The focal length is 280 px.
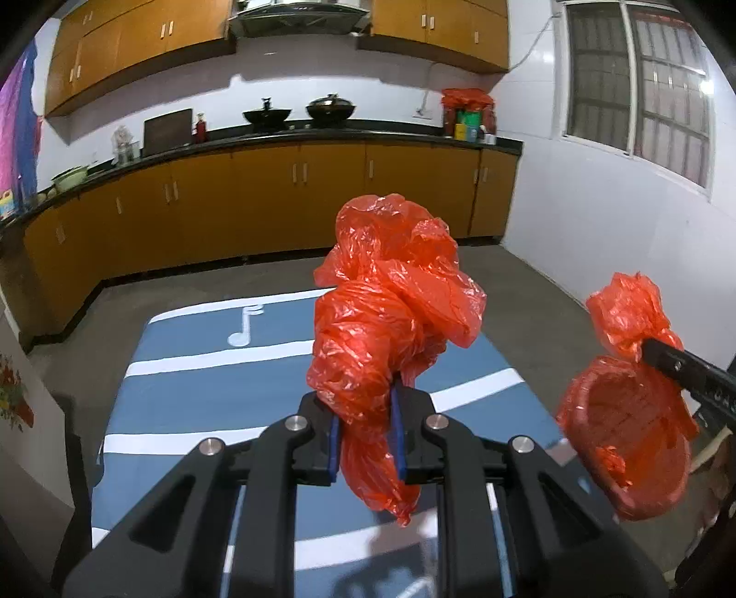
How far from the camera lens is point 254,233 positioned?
1551mm

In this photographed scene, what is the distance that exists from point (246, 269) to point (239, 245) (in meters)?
0.16

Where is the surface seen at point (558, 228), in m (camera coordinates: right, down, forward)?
(1.263, -0.479, 1.517)

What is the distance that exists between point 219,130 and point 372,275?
2126 millimetres

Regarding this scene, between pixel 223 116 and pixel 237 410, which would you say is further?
pixel 223 116

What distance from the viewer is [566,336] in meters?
1.18

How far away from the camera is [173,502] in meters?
0.04

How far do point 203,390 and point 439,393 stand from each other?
294 millimetres

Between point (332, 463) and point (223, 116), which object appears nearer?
point (332, 463)

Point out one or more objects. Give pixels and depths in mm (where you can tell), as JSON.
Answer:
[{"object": "red-lined bin", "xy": [626, 433]}, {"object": "crumpled red plastic bag", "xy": [391, 313], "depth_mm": 110}, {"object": "blue striped table", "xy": [207, 391], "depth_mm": 301}]

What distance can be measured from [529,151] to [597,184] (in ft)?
2.07

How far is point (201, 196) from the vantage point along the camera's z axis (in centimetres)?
132.3

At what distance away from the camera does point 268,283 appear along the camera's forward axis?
4.884 ft

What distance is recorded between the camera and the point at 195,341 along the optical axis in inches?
14.69

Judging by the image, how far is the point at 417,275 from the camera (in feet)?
0.42

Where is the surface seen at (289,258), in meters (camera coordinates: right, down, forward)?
(-0.498, -0.274, 1.743)

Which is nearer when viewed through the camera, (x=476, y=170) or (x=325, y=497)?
(x=325, y=497)

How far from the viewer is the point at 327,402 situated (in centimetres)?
8.9
